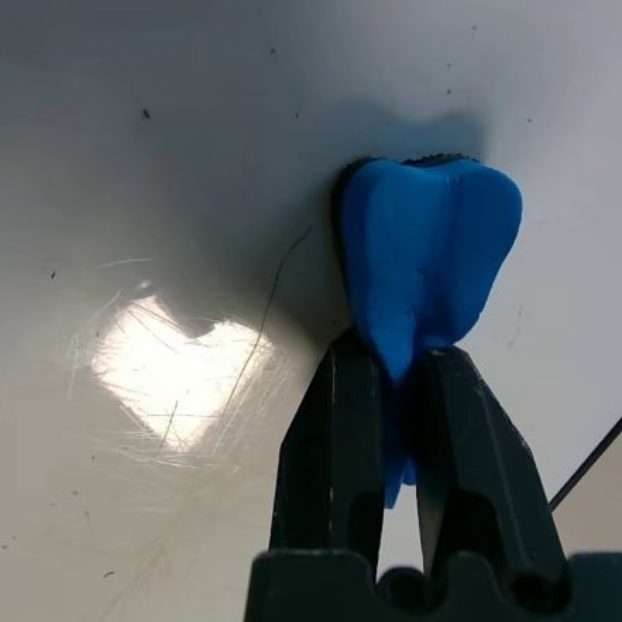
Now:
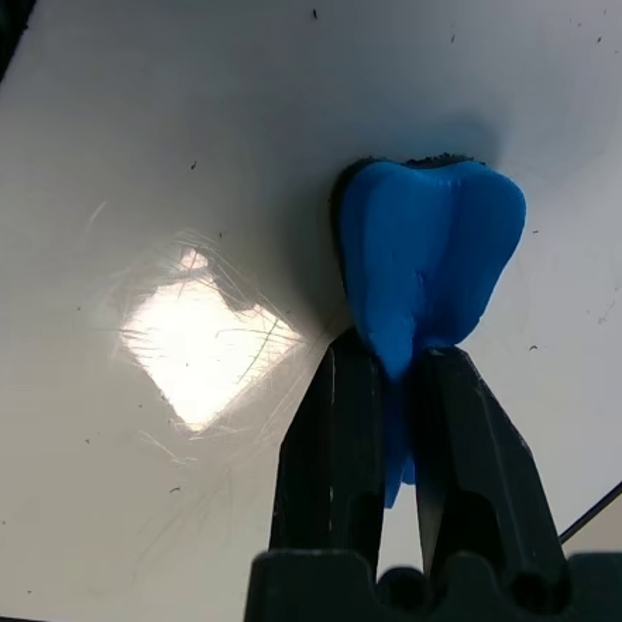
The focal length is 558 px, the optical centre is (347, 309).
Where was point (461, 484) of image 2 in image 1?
on the gripper
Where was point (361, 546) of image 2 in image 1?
on the gripper
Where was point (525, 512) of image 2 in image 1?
on the gripper
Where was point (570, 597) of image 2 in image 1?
on the gripper
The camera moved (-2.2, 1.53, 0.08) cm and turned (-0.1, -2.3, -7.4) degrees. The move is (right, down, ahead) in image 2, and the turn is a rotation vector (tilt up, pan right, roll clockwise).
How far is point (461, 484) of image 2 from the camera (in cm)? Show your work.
Same point in image 1: it moves with the camera, so can't triangulate
Estimated depth ≈ 8.2 cm
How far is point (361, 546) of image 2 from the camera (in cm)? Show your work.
Same point in image 1: it moves with the camera, so can't triangulate
Estimated depth ≈ 8.1 cm
